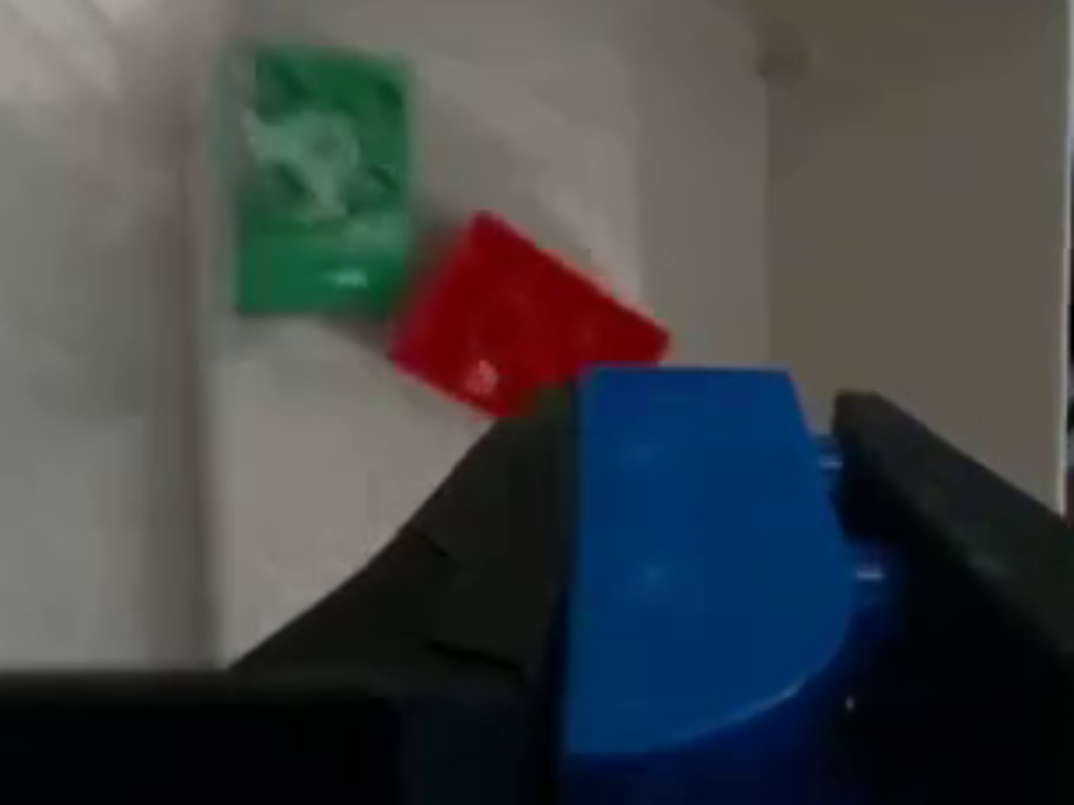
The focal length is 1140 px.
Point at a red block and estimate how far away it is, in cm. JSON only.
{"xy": [505, 316], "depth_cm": 22.3}
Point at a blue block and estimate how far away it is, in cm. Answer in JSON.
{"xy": [690, 586], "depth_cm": 7.3}
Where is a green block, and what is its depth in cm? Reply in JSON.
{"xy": [323, 180], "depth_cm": 21.2}
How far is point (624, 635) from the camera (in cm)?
6.9
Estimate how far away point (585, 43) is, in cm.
24.5
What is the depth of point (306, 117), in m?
0.208
